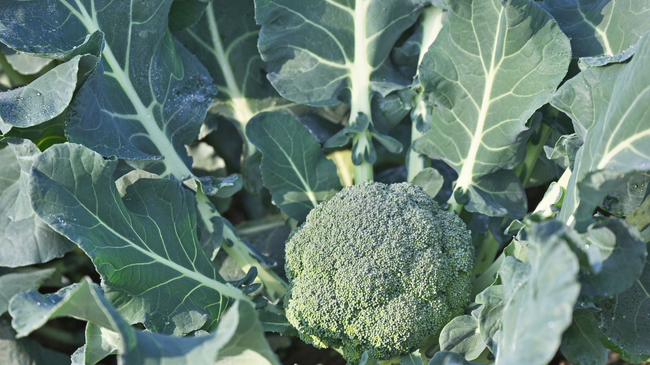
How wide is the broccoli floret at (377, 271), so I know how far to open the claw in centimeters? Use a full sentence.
For the broccoli floret at (377, 271), the width is 15.1 centimetres.
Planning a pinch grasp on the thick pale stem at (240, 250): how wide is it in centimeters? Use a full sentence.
The physical width of the thick pale stem at (240, 250) comes out to 1.5 centimetres.
